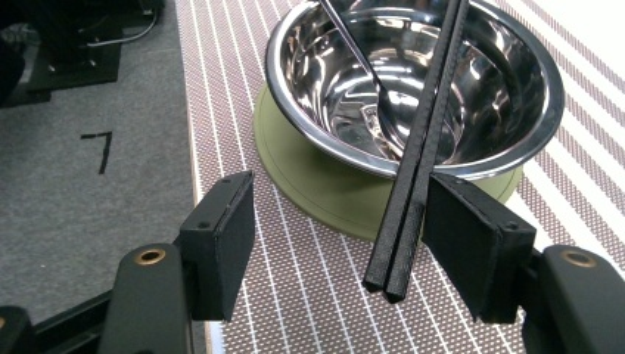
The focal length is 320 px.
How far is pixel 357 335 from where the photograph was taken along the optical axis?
136mm

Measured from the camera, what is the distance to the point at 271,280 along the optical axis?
14.7 cm

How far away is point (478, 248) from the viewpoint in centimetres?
7.1

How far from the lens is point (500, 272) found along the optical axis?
6.8 centimetres

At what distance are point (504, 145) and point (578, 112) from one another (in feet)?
0.368

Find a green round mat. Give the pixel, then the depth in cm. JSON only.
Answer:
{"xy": [310, 177], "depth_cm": 16.9}

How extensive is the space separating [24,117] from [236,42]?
1.220 meters

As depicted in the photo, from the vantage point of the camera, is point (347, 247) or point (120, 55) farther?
point (120, 55)

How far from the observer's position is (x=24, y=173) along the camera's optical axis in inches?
37.28

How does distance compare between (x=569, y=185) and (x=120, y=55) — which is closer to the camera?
(x=569, y=185)

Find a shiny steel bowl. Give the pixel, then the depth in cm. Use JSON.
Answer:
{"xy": [509, 111], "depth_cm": 15.9}

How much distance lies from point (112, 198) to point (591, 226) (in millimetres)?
1029

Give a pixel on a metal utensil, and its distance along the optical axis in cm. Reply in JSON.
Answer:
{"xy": [354, 50], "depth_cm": 17.8}

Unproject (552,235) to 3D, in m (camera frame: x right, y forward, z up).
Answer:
(0.122, 0.160, -0.030)

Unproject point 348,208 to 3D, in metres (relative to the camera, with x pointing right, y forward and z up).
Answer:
(0.019, 0.160, -0.016)

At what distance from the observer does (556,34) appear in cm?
24.3

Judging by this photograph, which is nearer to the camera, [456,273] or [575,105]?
[456,273]

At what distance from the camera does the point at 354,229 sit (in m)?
0.155

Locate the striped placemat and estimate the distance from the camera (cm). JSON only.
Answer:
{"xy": [243, 103], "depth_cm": 20.4}

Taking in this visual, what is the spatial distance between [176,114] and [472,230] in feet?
3.691

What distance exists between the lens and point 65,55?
112.6 cm
